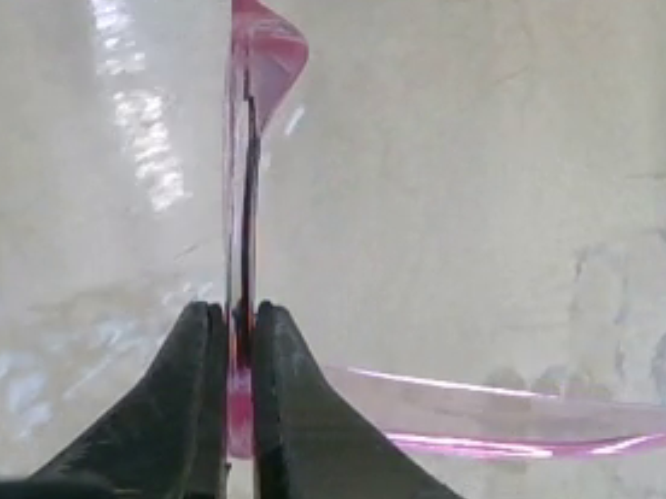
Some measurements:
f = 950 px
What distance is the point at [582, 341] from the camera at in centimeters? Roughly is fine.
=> 34
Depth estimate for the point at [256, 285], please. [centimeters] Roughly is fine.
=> 28
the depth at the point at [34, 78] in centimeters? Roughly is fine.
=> 23
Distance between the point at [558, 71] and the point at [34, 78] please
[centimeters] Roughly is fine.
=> 16
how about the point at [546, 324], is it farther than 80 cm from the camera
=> No.
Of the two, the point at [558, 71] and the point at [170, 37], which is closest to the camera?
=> point at [170, 37]
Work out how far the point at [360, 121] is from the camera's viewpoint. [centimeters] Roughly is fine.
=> 27
